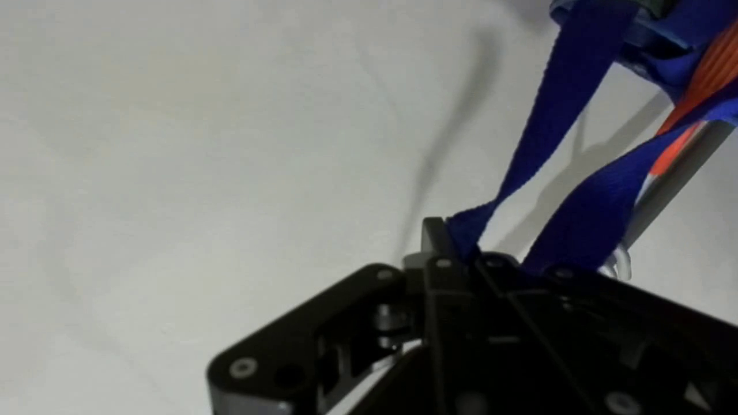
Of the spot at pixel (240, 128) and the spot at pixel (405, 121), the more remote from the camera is the spot at pixel (405, 121).
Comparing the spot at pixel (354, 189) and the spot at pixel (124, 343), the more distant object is the spot at pixel (354, 189).
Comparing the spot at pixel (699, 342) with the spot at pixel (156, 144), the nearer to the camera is the spot at pixel (699, 342).
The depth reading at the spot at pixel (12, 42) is 36.9 centimetres.
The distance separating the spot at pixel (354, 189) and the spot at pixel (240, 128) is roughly 14.0 centimetres.
